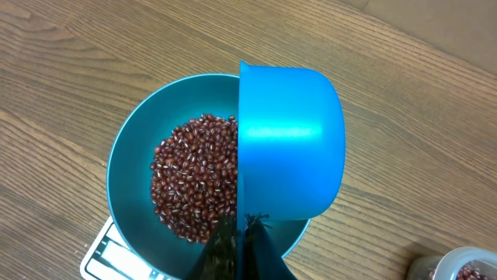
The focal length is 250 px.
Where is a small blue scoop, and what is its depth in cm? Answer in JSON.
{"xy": [290, 116], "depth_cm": 10.2}
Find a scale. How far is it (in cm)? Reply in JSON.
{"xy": [111, 263], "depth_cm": 24.9}
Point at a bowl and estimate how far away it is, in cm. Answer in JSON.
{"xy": [200, 93], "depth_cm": 23.2}
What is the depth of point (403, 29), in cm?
38.2
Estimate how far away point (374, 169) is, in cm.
31.8
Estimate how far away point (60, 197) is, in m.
0.276
